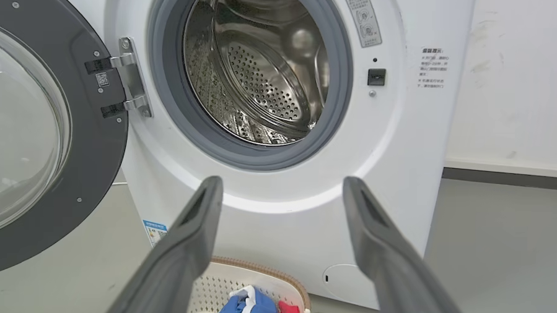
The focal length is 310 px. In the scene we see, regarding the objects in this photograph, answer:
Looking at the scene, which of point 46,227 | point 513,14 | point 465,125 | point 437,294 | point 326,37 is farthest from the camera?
point 465,125

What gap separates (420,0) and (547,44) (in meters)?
0.709

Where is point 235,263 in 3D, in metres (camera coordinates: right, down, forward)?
(-0.082, 0.206, 0.577)

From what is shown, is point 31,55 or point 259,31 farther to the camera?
point 259,31

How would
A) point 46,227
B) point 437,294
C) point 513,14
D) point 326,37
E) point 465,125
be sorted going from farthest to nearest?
point 465,125, point 513,14, point 46,227, point 326,37, point 437,294

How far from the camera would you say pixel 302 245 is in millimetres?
578

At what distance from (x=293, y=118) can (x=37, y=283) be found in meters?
0.816

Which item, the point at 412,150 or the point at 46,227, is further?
the point at 46,227

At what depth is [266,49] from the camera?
83.1 centimetres

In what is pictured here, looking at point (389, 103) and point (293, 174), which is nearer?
point (389, 103)

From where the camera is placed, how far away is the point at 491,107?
0.896 metres

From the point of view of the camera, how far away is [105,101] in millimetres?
509

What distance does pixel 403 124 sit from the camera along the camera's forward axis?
1.340 ft

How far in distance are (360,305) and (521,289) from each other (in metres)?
0.351

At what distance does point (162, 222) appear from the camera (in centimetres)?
69.0

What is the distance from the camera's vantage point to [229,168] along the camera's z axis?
574 millimetres

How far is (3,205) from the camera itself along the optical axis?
44.5 cm

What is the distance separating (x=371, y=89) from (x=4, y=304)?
0.967m

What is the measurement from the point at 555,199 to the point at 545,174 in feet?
0.256

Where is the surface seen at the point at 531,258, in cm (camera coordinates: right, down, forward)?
(60.7, 24.5, 70.5)

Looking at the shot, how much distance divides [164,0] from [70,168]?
0.306 m

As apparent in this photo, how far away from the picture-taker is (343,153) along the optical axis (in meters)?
0.478

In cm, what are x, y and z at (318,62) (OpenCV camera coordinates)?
(10.3, -24.2, 79.3)
